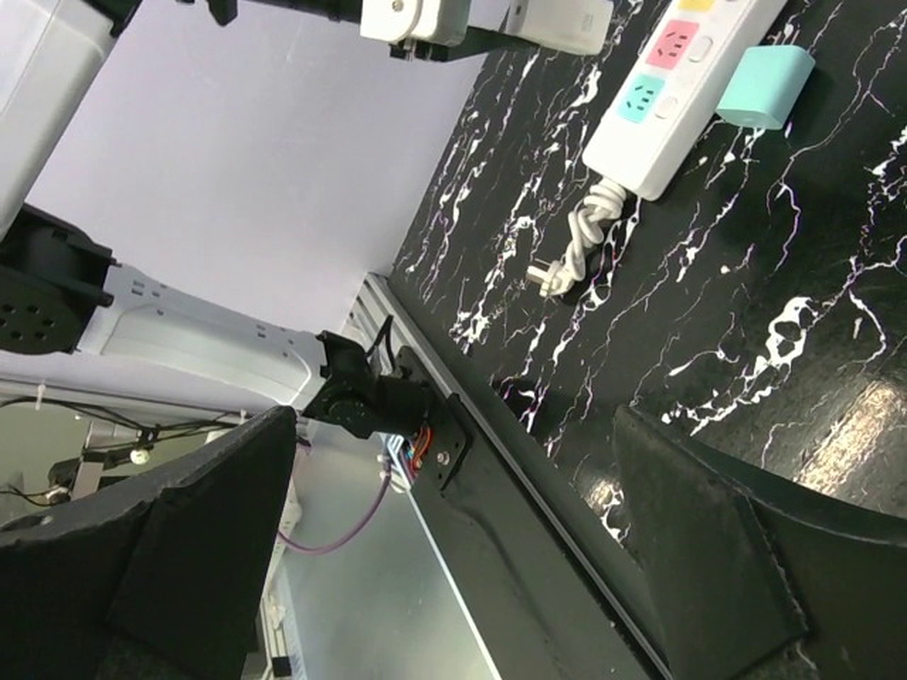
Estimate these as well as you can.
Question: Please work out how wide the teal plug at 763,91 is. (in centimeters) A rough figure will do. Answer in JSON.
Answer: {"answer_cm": 4}

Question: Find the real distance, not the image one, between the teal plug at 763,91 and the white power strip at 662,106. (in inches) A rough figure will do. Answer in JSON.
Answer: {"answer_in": 3}

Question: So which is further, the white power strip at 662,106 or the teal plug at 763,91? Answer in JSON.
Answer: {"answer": "white power strip"}

